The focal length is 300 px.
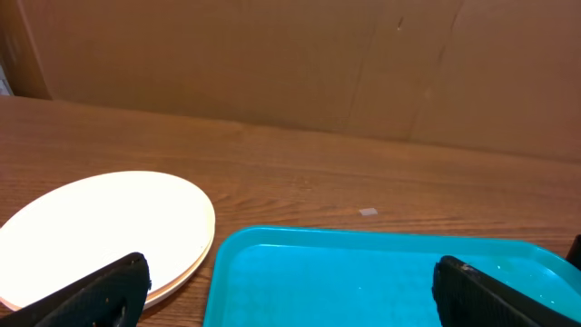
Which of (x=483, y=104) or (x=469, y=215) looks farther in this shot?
(x=483, y=104)

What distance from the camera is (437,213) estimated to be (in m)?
0.432

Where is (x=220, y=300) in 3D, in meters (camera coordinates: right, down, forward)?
(-0.063, 0.118, 0.257)

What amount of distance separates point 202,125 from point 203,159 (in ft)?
0.421

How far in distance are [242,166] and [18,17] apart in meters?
0.486

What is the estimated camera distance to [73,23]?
20.46 inches

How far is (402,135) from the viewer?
25.36 inches

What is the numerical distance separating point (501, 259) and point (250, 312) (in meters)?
0.311

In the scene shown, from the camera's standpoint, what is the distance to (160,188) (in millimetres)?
362

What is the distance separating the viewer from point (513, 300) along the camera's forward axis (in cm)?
6.5

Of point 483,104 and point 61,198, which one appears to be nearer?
point 61,198

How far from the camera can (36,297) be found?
9.06 inches

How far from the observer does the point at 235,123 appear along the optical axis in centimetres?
59.6

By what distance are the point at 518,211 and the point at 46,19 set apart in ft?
2.839

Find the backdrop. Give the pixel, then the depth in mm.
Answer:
(271, 63), 556 mm

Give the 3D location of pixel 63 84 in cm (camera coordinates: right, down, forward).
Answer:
(-45.5, -16.1, 57.9)

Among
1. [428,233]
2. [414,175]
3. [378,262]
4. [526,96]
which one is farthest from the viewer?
[526,96]

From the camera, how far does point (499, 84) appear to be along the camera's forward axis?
0.588 metres
